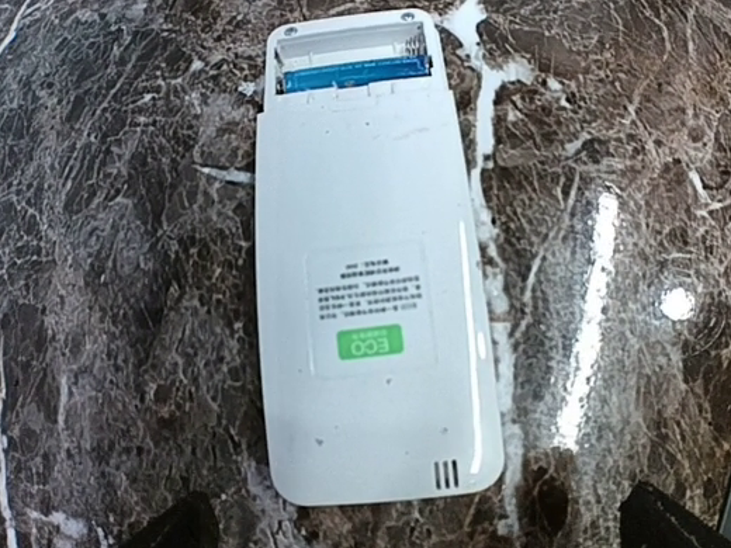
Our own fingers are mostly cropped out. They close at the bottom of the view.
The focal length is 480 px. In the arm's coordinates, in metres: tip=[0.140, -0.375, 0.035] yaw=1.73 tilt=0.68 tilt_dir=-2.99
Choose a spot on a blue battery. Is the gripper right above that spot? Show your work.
Blue battery: pixel (360, 73)
Where the gripper would land: (420, 497)
Offset right in the picture: about -0.015 m
Offset up in the picture: about 0.114 m
Picture right, in the arm's axes = (cos(yaw), sin(yaw)) = (cos(1.73), sin(1.73)) = (-0.159, 0.987)
Picture up, in the arm's axes = (-sin(yaw), cos(yaw)) = (-0.987, -0.159)
Move = offset right * picture right + offset up * picture up = -0.015 * (-0.159, 0.987) + 0.114 * (-0.987, -0.159) = (-0.110, -0.033) m
Goal = tip + move = (0.140, -0.375) + (-0.110, -0.033) = (0.030, -0.408) m
Distance to move = sqrt((-0.110)^2 + (-0.033)^2) = 0.115 m
Lined up (within 0.02 m)? 0.115 >= 0.02, so no
